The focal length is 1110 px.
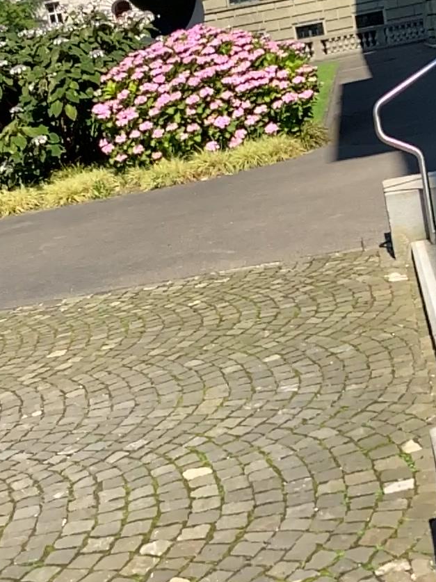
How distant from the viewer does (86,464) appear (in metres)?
4.32

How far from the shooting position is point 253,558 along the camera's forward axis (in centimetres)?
324

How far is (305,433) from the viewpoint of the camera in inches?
163

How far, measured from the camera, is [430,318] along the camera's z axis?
491 cm

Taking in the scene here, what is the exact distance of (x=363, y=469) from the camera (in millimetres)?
3678
